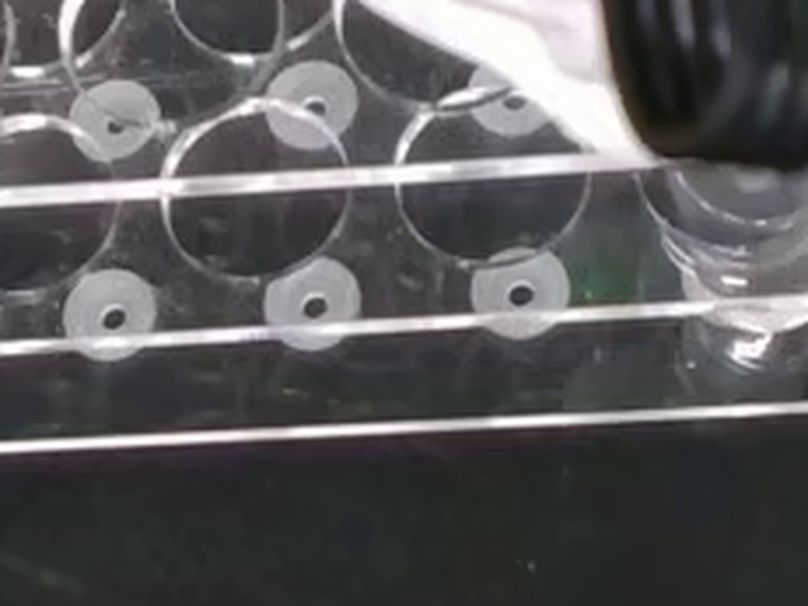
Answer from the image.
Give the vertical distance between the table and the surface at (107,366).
roughly 0.0 centimeters
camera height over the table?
roughly 23.4 centimeters
